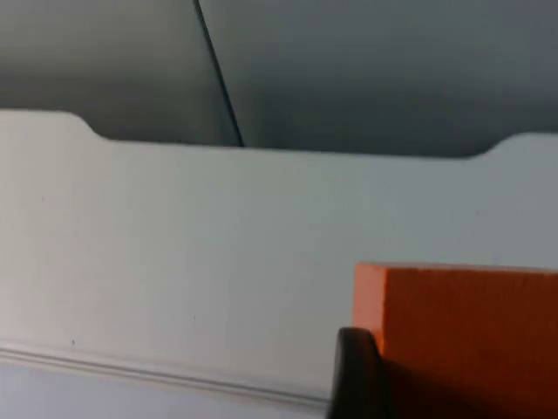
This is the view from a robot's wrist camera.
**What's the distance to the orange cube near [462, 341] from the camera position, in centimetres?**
10.5 centimetres

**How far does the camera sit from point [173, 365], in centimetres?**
40.4 centimetres

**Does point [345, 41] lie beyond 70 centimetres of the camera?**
Nope

